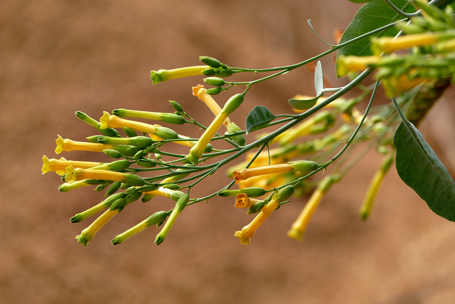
What's the overall length of the green flower bud at (172, 218)? Measure in cm.
=> 2.6
What is the longest dimension of the yellow tubular flower at (102, 176)? Measure in cm.
=> 3.3
Distance of the yellow tubular flower at (102, 176) from the lens? Measure in cm.
=> 21.0
